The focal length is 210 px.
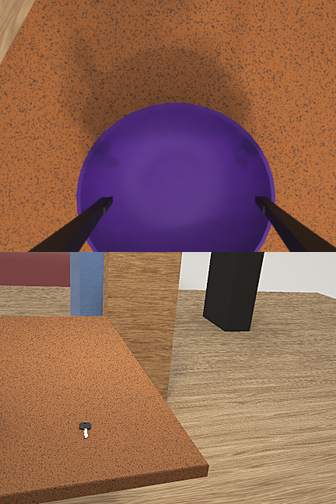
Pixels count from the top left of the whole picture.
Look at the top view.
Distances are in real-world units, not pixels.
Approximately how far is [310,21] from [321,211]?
6.98 inches

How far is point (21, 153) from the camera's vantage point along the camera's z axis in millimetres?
203

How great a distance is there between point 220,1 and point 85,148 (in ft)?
0.587

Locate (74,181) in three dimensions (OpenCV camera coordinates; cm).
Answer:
(-8.7, 5.3, 20.2)

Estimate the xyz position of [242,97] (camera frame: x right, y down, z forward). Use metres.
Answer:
(0.069, -0.026, 0.184)

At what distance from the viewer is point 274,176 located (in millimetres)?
187

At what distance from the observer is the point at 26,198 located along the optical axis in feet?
0.677

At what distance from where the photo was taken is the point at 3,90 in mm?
199

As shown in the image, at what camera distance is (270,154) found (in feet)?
0.611

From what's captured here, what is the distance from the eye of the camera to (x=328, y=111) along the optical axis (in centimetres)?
17.9

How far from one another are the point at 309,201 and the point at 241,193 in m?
0.073

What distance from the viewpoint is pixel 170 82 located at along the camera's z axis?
18.8cm

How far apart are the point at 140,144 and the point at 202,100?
0.068 metres

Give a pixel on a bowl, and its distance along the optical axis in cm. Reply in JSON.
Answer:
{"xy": [176, 198], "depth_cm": 19.2}

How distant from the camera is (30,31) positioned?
7.61 inches
